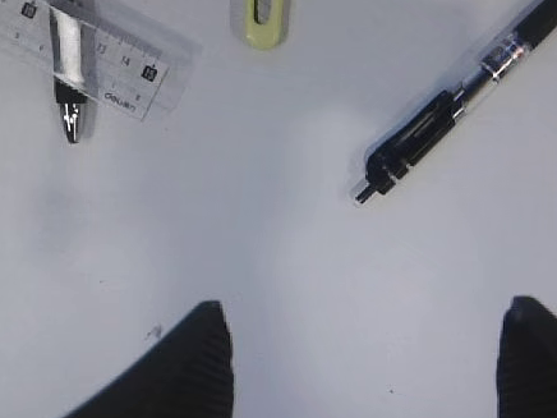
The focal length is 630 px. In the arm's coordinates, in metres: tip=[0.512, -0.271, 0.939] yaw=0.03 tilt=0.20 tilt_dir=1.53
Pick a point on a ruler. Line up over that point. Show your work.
Ruler: pixel (124, 56)
Going straight down, the gripper lands at: (350, 166)
Gap right in the picture ≈ -0.088 m
Gap up in the picture ≈ 0.046 m
Picture right, in the arm's axes = (cos(yaw), sin(yaw)) = (cos(0.03), sin(0.03)) = (1.000, 0.030)
Picture up, in the arm's axes = (-sin(yaw), cos(yaw)) = (-0.030, 1.000)
Move = gap right * picture right + gap up * picture up = -0.088 * (1.000, 0.030) + 0.046 * (-0.030, 1.000) = (-0.089, 0.043) m
Goal = tip + move = (0.512, -0.271) + (-0.089, 0.043) = (0.423, -0.228) m
Distance to move = sqrt((-0.089)^2 + 0.043^2) = 0.099 m
Lined up before the move (within 0.02 m)? 0.099 >= 0.02, so no
